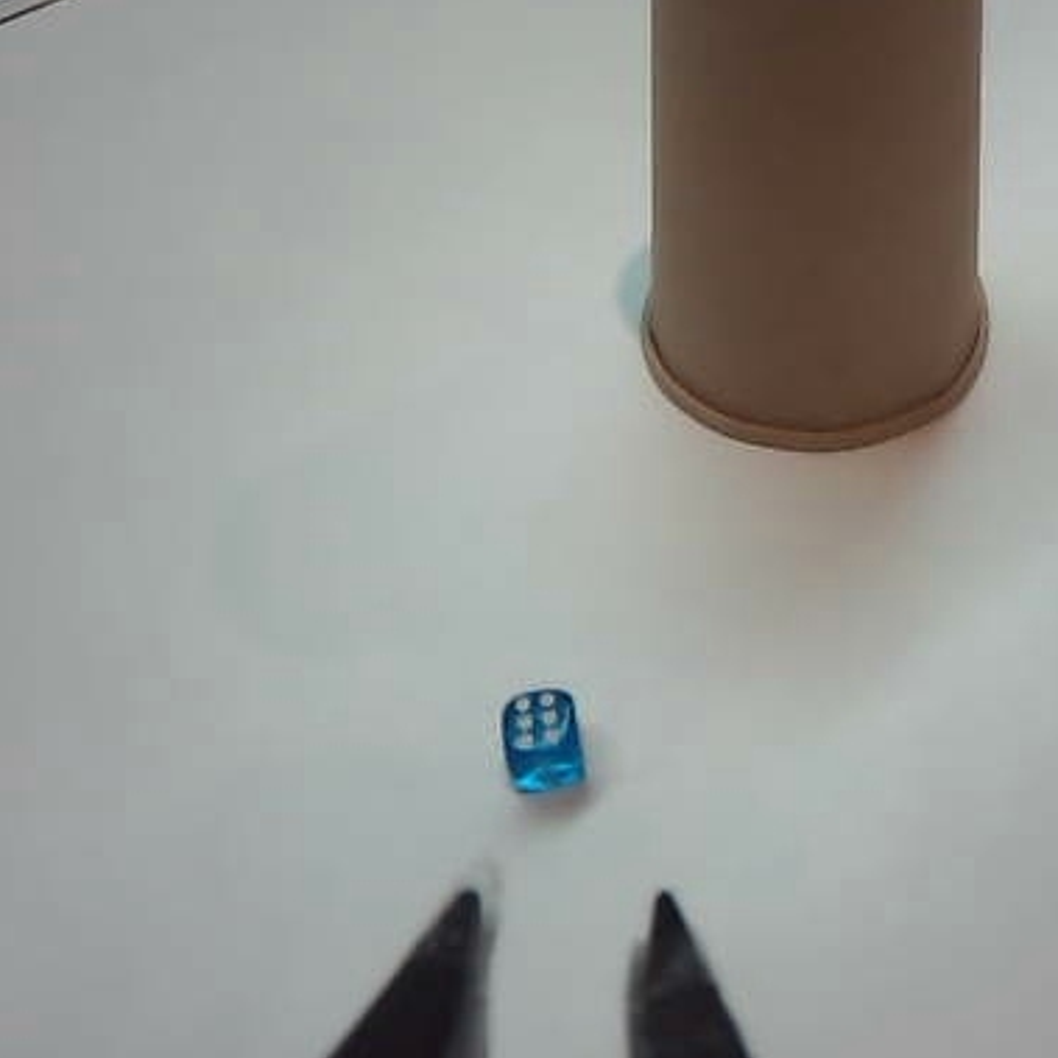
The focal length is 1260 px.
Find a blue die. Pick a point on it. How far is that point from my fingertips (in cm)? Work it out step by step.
Where the fingertips would meet: pixel (561, 944), depth ~ 9.5 cm
Blue die: pixel (540, 732), depth ~ 19.5 cm
Ahead = object depth - fingertip depth = 19.5 - 9.5 = 10.0 cm
Right of the fingertips ~ -1.3 cm
Down from the fingertips ~ 0.8 cm
Distance = sqrt(ahead**2 + right**2 + down**2) = sqrt(10.0**2 + (-1.3)**2 + 0.8**2) = 10.1 cm
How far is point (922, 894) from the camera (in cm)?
18.5
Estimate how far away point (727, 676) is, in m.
0.21
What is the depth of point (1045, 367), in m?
0.26
